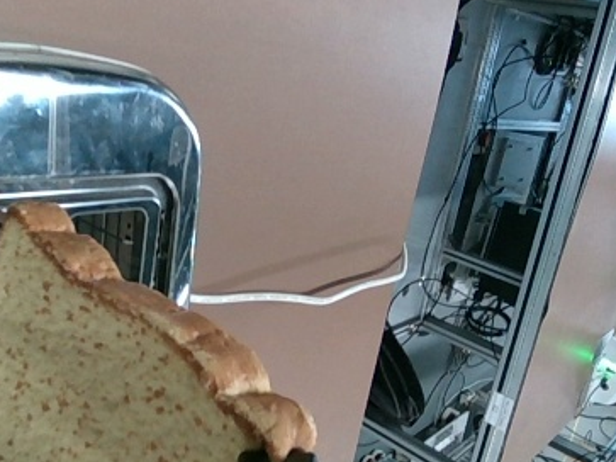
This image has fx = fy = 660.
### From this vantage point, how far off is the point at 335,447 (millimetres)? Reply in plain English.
By my estimate, the point at 335,447 is 836 mm from the camera.

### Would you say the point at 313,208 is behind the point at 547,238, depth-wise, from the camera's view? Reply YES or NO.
NO

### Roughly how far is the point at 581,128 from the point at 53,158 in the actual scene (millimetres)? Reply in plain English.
The segment joining the point at 581,128 and the point at 53,158 has a length of 1193 mm.

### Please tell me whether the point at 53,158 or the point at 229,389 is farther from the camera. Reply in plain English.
When the point at 53,158 and the point at 229,389 are compared by camera distance, the farther is the point at 53,158.

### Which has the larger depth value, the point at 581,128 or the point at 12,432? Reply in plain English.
Ranking the point at 581,128 and the point at 12,432 by depth, the farther comes out as the point at 581,128.

